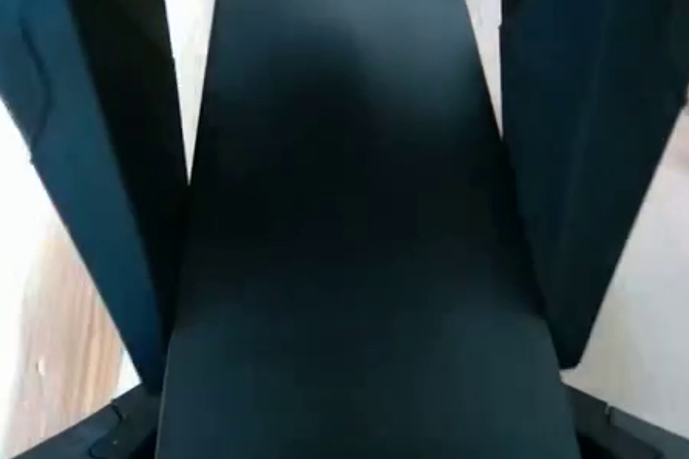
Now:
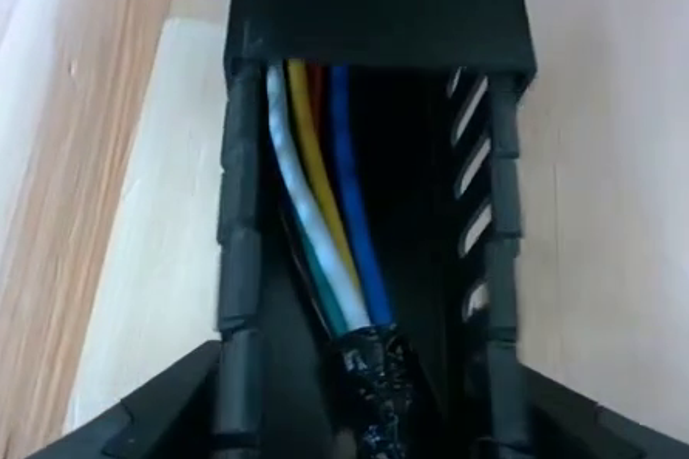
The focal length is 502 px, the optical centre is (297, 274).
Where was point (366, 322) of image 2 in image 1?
out of view
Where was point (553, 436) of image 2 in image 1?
on the gripper
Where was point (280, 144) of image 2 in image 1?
out of view
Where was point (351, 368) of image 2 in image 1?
out of view
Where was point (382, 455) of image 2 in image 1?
moved
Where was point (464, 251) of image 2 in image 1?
out of view
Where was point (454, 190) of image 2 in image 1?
out of view
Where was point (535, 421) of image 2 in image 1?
on the gripper
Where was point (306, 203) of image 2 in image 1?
out of view
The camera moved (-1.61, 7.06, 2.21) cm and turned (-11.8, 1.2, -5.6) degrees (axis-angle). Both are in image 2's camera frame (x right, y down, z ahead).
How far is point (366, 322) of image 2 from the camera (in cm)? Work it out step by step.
In image 1: out of view, so can't triangulate
Estimated depth ~ 9.4 cm
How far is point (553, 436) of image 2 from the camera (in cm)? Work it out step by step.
In image 1: it moves with the camera, so can't triangulate
Estimated depth ~ 7.1 cm
